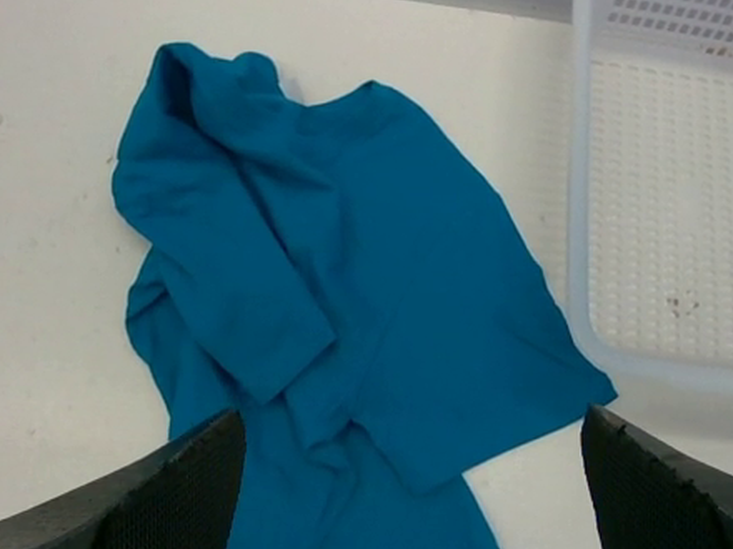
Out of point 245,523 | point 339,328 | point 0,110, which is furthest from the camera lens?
point 0,110

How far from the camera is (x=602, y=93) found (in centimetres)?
55.0

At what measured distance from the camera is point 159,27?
554 mm

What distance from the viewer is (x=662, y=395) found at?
1.529 ft

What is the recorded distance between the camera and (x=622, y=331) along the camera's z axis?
18.82 inches

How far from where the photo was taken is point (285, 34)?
0.56 m

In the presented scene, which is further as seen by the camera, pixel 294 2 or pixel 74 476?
pixel 294 2

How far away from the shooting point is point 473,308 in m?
0.48

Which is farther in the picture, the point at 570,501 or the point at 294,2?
the point at 294,2

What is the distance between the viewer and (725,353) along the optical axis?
47.6cm

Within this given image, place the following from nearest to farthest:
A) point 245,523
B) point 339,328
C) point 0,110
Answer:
point 245,523
point 339,328
point 0,110

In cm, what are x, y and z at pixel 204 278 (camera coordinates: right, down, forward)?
(-10.9, 0.4, 45.5)

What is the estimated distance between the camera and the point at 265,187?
48.3cm

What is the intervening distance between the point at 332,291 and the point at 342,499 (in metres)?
0.14

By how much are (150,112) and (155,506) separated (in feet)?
1.29

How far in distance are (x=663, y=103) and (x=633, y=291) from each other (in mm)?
176

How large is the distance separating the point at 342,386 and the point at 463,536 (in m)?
0.13

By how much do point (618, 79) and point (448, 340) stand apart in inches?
10.92

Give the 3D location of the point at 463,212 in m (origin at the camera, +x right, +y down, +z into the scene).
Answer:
(0.076, -0.048, 0.508)

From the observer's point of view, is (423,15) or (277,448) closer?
(277,448)

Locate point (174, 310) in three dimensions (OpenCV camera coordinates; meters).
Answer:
(-0.132, 0.026, 0.465)

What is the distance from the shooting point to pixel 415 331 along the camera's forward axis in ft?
1.55

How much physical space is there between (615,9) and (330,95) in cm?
24.0
